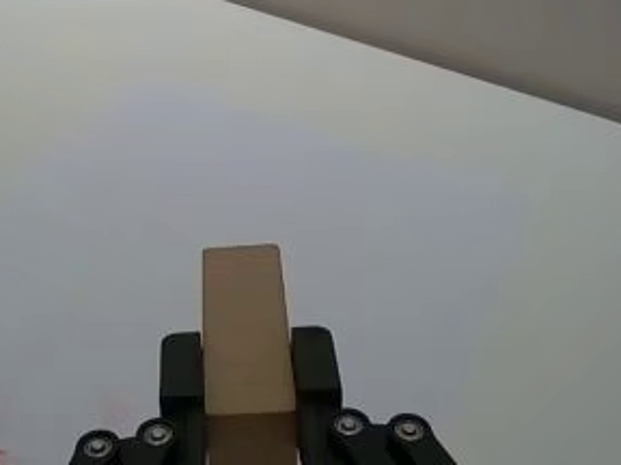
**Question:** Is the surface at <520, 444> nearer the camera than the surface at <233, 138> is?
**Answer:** yep

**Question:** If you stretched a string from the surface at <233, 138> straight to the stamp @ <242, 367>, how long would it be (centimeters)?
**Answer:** 26.3

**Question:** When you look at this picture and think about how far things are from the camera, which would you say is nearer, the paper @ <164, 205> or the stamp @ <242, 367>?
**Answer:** stamp

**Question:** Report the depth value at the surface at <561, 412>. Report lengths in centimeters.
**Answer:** 31.7

